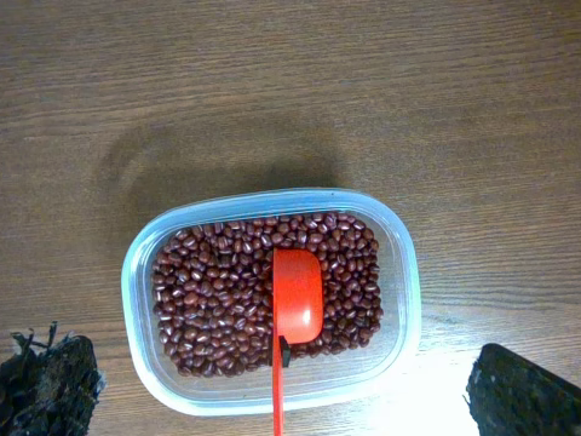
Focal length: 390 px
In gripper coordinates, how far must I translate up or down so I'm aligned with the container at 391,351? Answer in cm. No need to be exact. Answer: down by 10 centimeters
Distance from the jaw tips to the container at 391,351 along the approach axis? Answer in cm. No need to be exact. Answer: 10 centimeters
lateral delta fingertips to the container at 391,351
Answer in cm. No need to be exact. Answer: right by 6 centimeters
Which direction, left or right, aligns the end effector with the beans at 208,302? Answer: left
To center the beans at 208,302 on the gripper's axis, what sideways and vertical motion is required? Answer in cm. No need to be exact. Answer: left by 5 centimeters, then down by 7 centimeters
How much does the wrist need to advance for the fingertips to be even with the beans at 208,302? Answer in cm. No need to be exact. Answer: 11 centimeters
